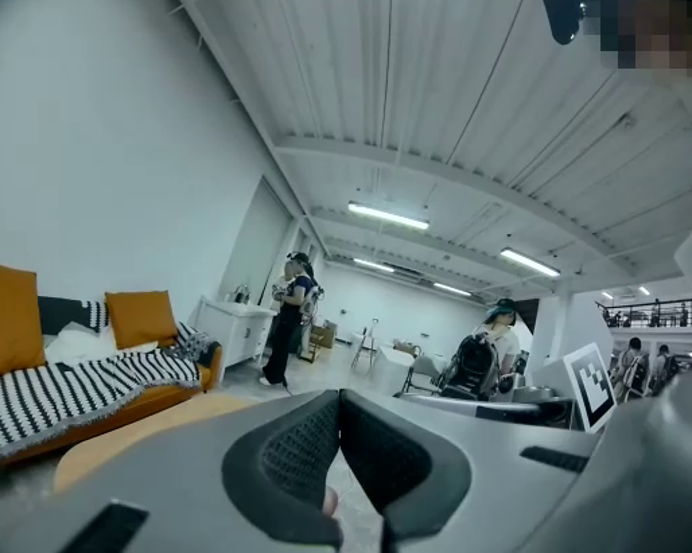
depth at the spot at pixel [245, 233]: 8.9 ft
depth at the spot at pixel [243, 183]: 7.2 ft
depth at the spot at pixel [404, 376]: 9.5 ft
depth at the spot at pixel [465, 221]: 9.8 ft
depth at the spot at pixel [244, 315]: 6.7 ft
depth at the spot at pixel [436, 312]: 16.2 ft
